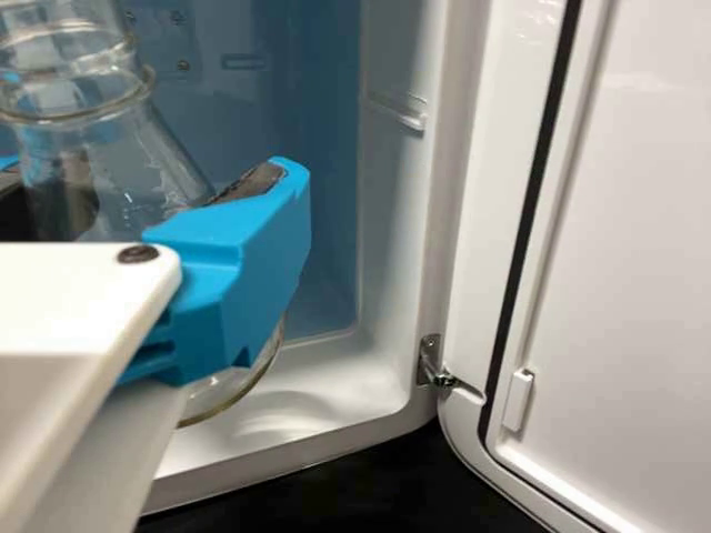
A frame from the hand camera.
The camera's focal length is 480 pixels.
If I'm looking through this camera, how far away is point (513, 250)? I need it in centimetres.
20.4 cm

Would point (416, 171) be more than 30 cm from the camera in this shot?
no

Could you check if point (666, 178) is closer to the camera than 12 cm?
no

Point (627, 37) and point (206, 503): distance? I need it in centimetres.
27.7 cm

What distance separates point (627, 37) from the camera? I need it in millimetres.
155 mm

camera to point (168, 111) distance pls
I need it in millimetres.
348 mm

